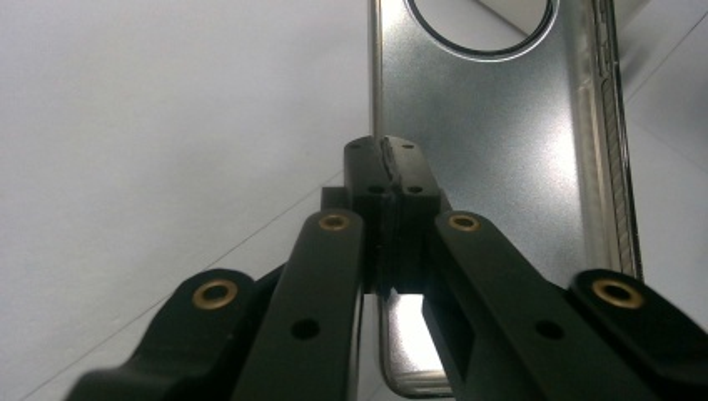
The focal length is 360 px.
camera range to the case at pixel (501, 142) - 136 mm
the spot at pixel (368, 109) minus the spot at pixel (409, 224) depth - 149 mm
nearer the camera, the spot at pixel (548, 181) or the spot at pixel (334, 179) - the spot at pixel (548, 181)
